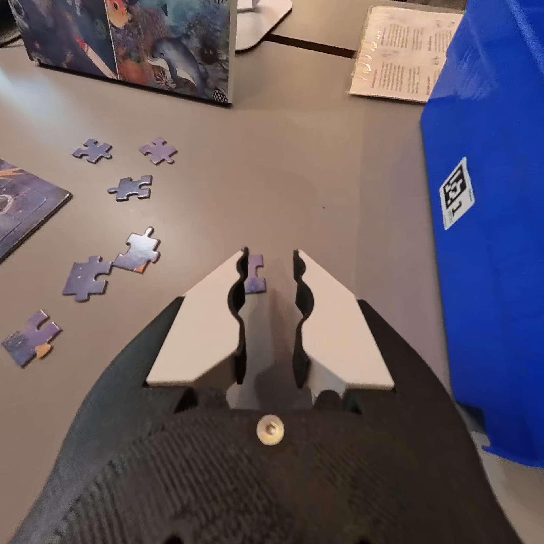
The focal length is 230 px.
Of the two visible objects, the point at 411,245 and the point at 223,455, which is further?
the point at 411,245

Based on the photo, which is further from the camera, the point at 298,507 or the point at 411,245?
the point at 411,245

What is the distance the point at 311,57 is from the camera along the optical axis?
0.294 metres

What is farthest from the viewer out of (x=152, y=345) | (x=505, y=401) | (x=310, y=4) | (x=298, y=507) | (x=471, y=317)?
(x=310, y=4)

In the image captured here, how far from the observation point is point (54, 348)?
158 millimetres

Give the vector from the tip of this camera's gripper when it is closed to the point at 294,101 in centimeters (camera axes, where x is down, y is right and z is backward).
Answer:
(-18.0, 2.6, -10.7)

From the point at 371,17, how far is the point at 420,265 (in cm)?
38.8

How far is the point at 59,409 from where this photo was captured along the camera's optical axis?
5.61 inches

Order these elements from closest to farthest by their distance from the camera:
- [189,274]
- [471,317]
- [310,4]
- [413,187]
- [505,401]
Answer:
1. [505,401]
2. [471,317]
3. [189,274]
4. [413,187]
5. [310,4]

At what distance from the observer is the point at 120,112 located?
26.4cm

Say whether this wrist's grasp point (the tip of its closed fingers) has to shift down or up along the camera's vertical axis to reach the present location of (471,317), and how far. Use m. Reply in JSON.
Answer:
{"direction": "down", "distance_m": 0.040}

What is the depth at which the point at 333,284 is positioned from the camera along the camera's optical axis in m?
0.101

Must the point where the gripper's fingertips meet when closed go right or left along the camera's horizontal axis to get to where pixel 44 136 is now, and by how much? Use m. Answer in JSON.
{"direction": "left", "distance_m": 0.250}

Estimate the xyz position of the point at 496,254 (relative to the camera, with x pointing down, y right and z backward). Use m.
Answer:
(-0.009, 0.112, -0.114)

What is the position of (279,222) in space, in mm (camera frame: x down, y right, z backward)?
(-42, 7, -193)

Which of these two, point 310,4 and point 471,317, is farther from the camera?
point 310,4

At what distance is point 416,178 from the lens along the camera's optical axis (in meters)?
0.206

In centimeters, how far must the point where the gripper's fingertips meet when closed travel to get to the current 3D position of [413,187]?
14.8

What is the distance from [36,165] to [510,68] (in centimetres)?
38.1

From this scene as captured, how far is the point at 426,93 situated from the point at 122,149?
33.1cm

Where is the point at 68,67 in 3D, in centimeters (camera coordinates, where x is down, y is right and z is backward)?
(-26.3, -26.3, -29.4)

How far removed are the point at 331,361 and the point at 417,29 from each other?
18.18 inches

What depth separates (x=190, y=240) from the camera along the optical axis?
190 millimetres

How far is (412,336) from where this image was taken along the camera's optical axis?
152mm

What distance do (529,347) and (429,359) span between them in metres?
0.061

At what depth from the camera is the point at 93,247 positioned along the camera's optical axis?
0.624 ft

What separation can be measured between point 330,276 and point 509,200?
3.73 inches
